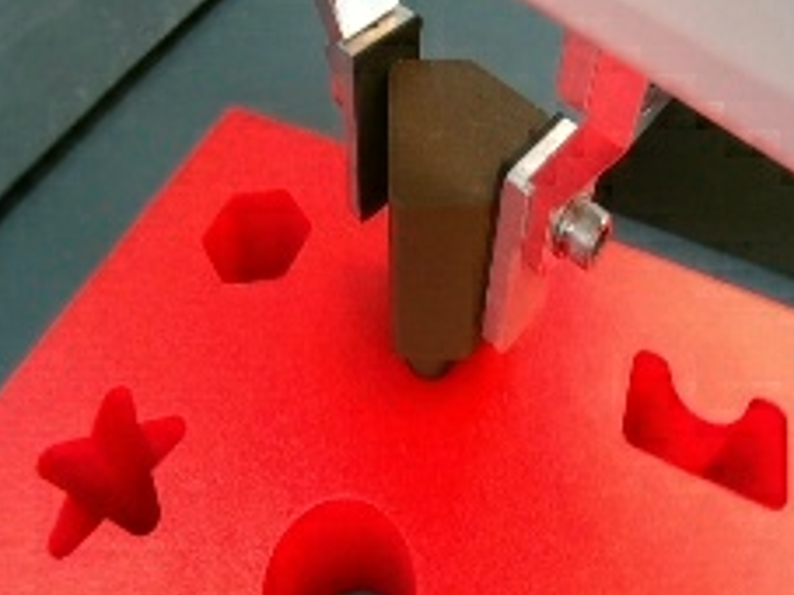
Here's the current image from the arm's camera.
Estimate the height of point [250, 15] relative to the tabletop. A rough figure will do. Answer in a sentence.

It's 0 cm up.

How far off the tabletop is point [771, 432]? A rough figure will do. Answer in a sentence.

It's 4 cm up.

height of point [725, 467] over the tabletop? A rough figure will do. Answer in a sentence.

Its height is 3 cm.

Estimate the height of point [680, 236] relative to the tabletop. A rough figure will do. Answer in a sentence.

It's 0 cm up.

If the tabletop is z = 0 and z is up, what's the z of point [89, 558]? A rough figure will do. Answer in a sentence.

Its height is 5 cm.

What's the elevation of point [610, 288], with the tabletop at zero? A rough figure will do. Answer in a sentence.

Its height is 5 cm.

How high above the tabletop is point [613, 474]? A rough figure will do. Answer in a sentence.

Its height is 5 cm.

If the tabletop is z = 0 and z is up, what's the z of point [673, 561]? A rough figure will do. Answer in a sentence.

It's 5 cm up.

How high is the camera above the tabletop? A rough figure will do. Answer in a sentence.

It's 17 cm up.

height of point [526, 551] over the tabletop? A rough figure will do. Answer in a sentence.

It's 5 cm up.

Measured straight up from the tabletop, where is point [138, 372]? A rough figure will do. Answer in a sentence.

It's 5 cm up.

